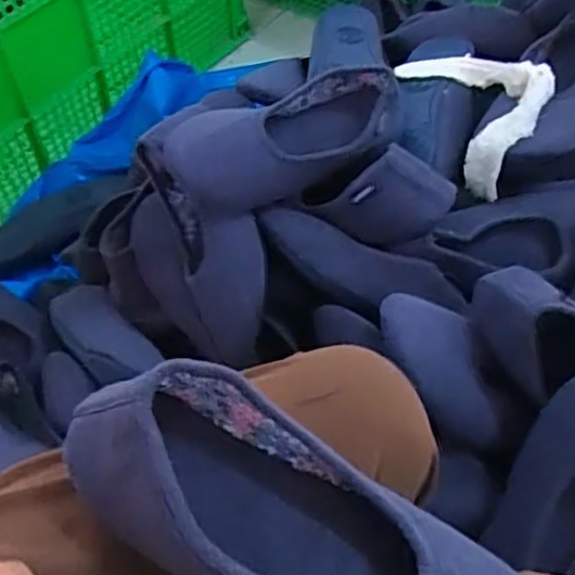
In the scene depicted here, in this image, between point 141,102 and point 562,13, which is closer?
point 562,13

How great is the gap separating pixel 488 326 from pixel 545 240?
0.628 feet

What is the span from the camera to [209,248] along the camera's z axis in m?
0.669

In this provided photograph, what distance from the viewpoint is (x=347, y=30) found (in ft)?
2.683

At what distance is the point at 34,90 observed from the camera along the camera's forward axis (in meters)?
1.002

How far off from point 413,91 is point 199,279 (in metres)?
0.324

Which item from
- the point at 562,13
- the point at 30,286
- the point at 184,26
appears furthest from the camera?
the point at 184,26

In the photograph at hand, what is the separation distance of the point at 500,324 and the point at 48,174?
742 mm

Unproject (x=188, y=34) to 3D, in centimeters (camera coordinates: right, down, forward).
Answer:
(-18.0, -45.8, 126.8)

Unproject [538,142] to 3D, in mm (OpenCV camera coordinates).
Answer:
(240, -139, 694)

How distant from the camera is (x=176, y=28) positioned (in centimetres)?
121.7

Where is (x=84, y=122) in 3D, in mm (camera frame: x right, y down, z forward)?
(-340, -276, 1176)

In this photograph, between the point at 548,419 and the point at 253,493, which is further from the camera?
the point at 548,419

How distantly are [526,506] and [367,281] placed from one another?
8.68 inches

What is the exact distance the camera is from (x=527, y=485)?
0.554 metres

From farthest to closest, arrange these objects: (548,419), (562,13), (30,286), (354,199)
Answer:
(30,286)
(562,13)
(354,199)
(548,419)

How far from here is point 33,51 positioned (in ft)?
3.168

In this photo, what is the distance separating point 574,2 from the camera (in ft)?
2.539

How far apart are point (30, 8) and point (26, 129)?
0.635 ft

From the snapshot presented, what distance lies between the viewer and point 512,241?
733 millimetres

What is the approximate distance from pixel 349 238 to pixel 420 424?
0.279 meters

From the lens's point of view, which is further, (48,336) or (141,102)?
(141,102)

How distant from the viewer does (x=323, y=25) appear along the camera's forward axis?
82.9cm
